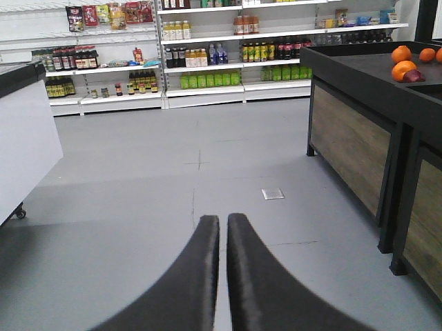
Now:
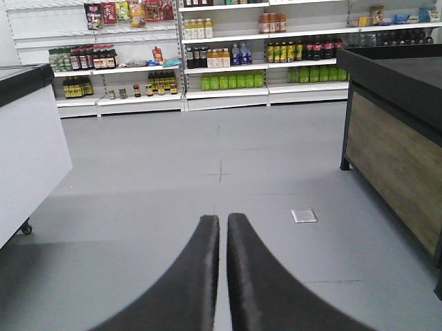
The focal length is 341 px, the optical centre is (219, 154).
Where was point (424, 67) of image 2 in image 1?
[372, 61]
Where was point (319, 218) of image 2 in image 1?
[286, 195]
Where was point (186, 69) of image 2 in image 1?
[165, 69]
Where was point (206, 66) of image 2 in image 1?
[184, 66]
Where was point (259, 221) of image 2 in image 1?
[233, 199]
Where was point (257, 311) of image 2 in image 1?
on the gripper
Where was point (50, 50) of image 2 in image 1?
[33, 51]
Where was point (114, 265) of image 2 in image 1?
[105, 239]
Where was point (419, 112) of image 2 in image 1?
[360, 97]
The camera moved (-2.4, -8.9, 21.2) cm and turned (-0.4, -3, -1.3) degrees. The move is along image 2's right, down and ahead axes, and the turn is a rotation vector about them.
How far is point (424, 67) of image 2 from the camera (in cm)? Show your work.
Match in image 1: (372, 61)
Lens distortion: small
Corrected for the turn = (372, 61) rotated by (0.4, 3, 1.3) degrees = (396, 60)
Parallax in x = 396 - 424 = -28 px
Pixels from centre = 396 - 219 = 177 px
Depth = (focal length * move right - pixels from centre * move ahead) / parallax = (341 * (-2.4) - 177 * 21.2) / (-28) = (-818.4 - 3752.4) / (-28) = -4570.8 / (-28) = 163.2 cm
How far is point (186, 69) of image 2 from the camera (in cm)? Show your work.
Match in image 1: (165, 69)
Lens distortion: small
Corrected for the turn = (165, 69) rotated by (0.4, 3, 1.3) degrees = (185, 66)
Parallax in y = 66 - 69 = -3 px, too small to triangulate
Depth: about 367.1 cm
